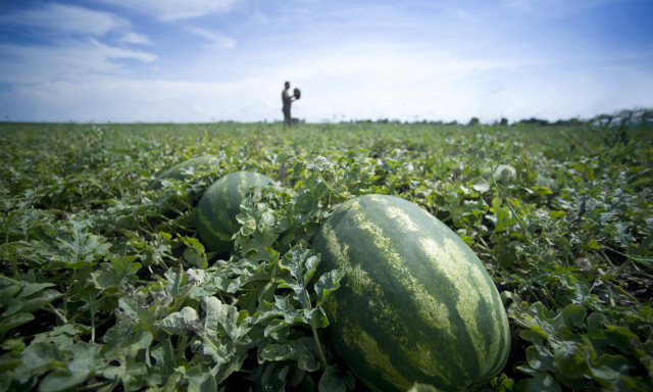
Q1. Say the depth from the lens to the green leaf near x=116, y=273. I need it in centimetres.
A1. ~61.3 cm

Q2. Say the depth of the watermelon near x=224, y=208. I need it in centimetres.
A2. ~90.9 cm

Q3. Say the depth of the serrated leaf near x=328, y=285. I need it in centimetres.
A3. ~53.9 cm

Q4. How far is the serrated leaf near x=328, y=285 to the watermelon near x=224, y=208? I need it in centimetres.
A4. ~47.1 cm

